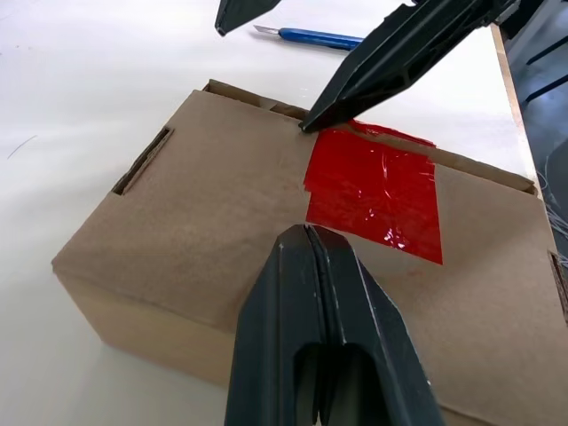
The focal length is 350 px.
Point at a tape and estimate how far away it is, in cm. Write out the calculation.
Pixel: (373, 191)
Endpoints: (309, 162), (437, 203)
Span in the image = sqrt((437 - 309)^2 + (203 - 162)^2) = 134 px
True span ≈ 4.7 cm
Distance from the camera = focal length * true span / span in the image = 350 * 4.7 / 134 = 12.3 cm
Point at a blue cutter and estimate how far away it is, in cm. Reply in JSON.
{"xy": [311, 36], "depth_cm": 28.8}
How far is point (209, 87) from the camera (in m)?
0.148
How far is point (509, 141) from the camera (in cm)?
25.6
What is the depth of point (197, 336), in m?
0.091
